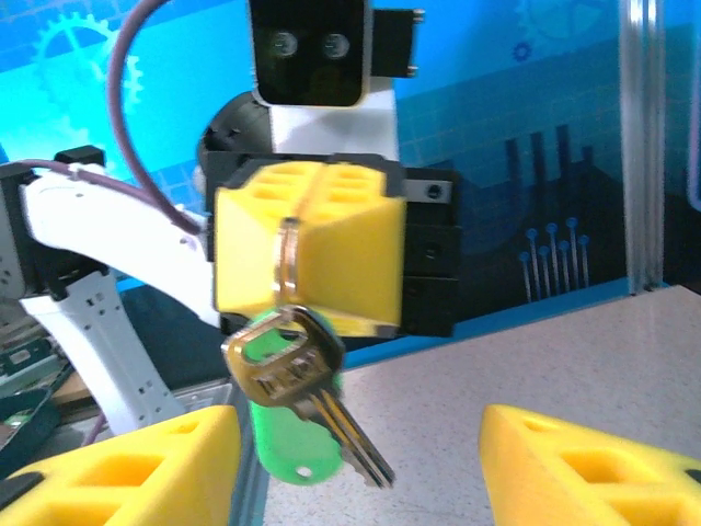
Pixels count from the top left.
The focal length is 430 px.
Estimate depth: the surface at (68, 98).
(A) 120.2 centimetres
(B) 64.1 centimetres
(B) 64.1 centimetres
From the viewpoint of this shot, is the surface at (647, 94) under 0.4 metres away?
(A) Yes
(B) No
(B) No
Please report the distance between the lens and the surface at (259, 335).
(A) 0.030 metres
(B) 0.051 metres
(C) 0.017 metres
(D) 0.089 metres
(D) 0.089 metres
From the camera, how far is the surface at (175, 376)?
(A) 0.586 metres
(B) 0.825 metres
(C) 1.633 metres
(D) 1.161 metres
(B) 0.825 metres
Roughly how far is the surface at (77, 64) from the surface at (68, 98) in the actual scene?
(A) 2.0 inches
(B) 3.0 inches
(A) 2.0 inches
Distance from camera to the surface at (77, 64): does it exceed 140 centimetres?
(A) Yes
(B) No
(B) No
